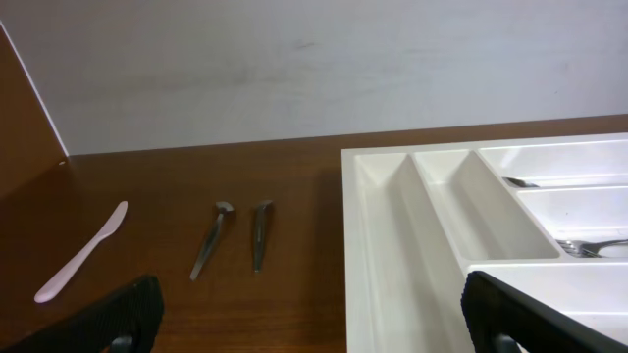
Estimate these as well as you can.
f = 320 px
### If this photo were flipped horizontally, which side of the long shiny metal handle at x=212, y=236 would the silver metal fork at x=581, y=249 appear on, left or right?
Left

### Panning a tight window horizontally from the silver metal fork at x=581, y=249 toward the long shiny metal handle at x=212, y=236: is that a pan to the left or right?
Left

